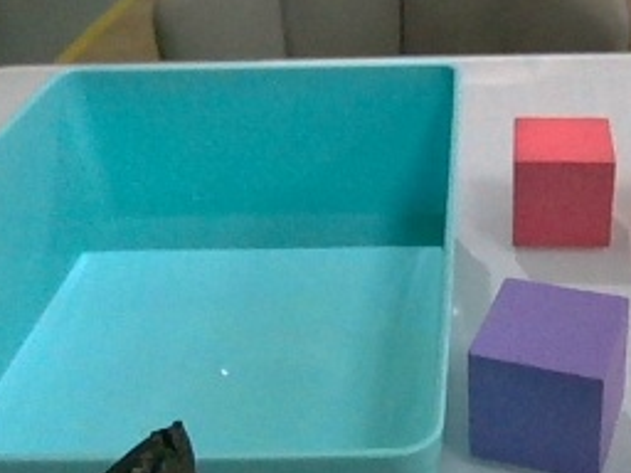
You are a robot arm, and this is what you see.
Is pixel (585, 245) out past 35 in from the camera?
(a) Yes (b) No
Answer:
b
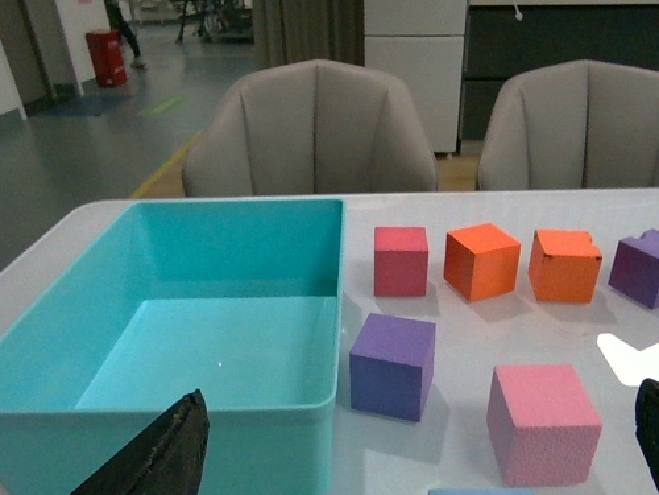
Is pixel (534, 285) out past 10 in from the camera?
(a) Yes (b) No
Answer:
a
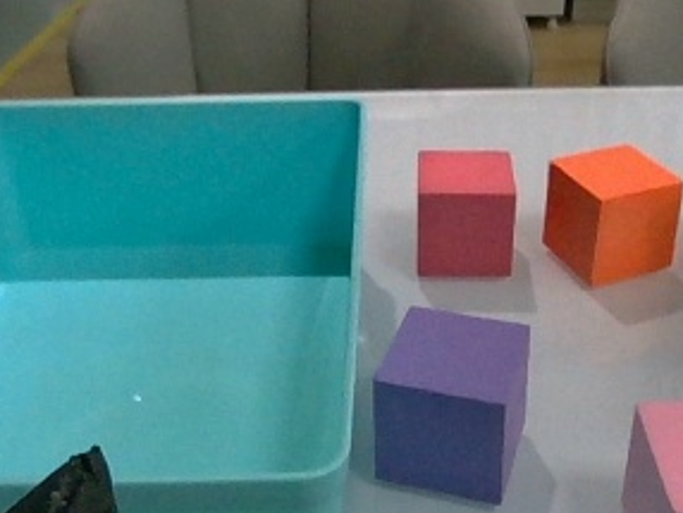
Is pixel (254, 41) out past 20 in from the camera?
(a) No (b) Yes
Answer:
b
